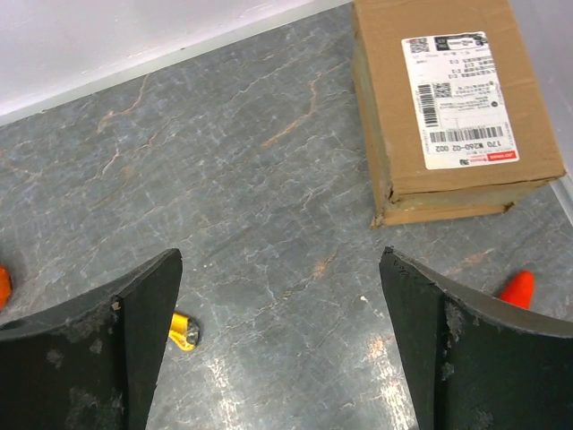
Compared with the express box at 451,108, is point 326,313 farther from the camera? Write 1 for yes and 0 for no. 1
depth check: point 510,112 vs point 173,43, which is farther point 173,43
What depth does the camera see point 204,225 at in centimetres? 42.6
camera to point 410,219 distance pls
Answer in centimetres. 37.5
What is the distance between the camera and point 318,176 in centimetres? 42.0
Is point 49,173 less than 120cm out from the lens? Write 1 for yes and 0 for no. 1
